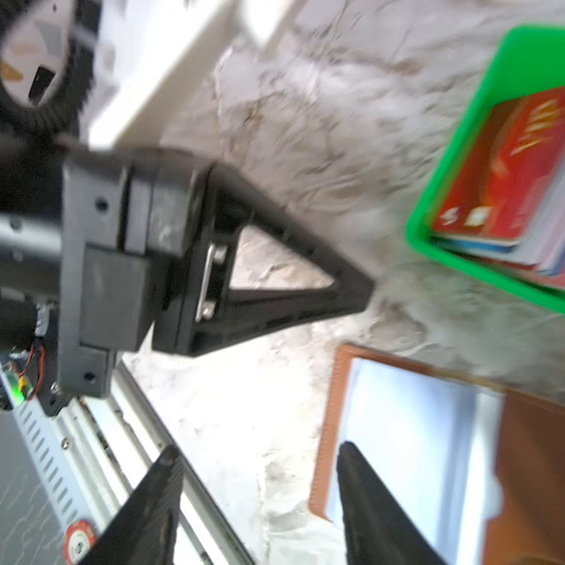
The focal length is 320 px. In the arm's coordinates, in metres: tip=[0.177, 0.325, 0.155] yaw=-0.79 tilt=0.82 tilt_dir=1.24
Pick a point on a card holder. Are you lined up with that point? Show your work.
Card holder: pixel (417, 440)
Going straight down, the gripper lands at: (341, 407)
Gap right in the image ≈ 0.043 m
Gap up in the image ≈ -0.017 m
Image right, in the arm's axes = (cos(yaw), sin(yaw)) = (cos(-0.79), sin(-0.79)) = (0.704, -0.710)
Image up, in the arm's axes = (-sin(yaw), cos(yaw)) = (0.710, 0.704)
Move = gap right × image right + gap up × image up = 0.043 × (0.704, -0.710) + (-0.017) × (0.710, 0.704) = (0.018, -0.042) m
New position = tip + move = (0.177, 0.325) + (0.018, -0.042) = (0.195, 0.283) m
Distance to move = √(0.018² + (-0.042)²) = 0.046 m
Lined up (within 0.02 m)? 0.046 ≥ 0.02, so no
